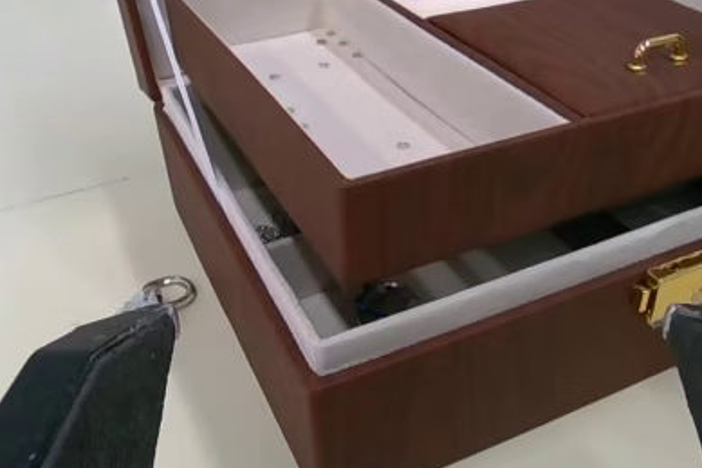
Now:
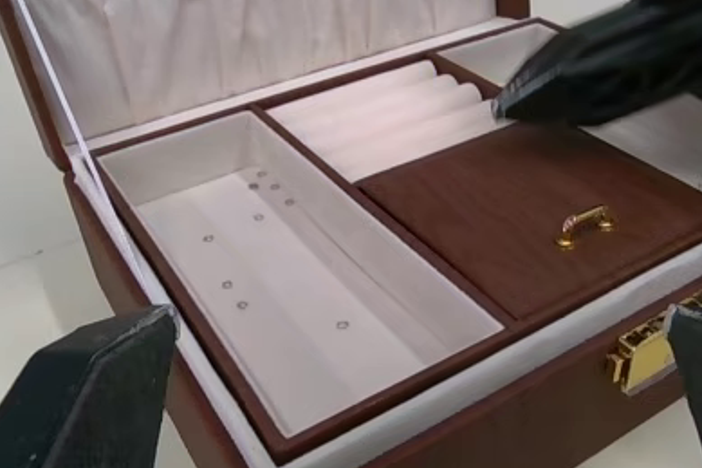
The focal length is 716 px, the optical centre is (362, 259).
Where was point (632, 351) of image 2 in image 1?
[659, 283]
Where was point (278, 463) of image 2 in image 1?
[322, 336]
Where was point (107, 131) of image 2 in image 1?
hidden
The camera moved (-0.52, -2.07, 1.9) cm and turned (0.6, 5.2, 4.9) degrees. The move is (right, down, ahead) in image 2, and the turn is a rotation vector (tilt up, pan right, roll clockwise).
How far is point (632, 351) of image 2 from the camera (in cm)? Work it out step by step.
Same point in image 1: (659, 283)
Lens distortion: small
With the camera's turn undone = (659, 283) rotated by (-0.6, -5.2, -4.9) degrees = (587, 268)
Shift in y = 268 − 351 = -83 px
Pixels from centre = 268 − 259 = 9 px
Depth = (focal length × move down − pixels from centre × move ahead) / shift = (716 × (-2.07) − 9 × 1.9) / (-83) = (-1482.12 − 17.1) / (-83) = -1499.22 / (-83) = 18.1 cm
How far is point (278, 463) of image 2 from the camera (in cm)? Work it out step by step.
Same point in image 1: (322, 336)
Lens distortion: small
With the camera's turn undone = (322, 336) rotated by (-0.6, -5.2, -4.9) degrees = (263, 350)
Shift in y = 350 − 463 = -113 px
Pixels from centre = 350 − 259 = 91 px
Depth = (focal length × move down − pixels from centre × move ahead) / shift = (716 × (-2.07) − 91 × 1.9) / (-113) = (-1482.12 − 172.9) / (-113) = -1655.02 / (-113) = 14.6 cm
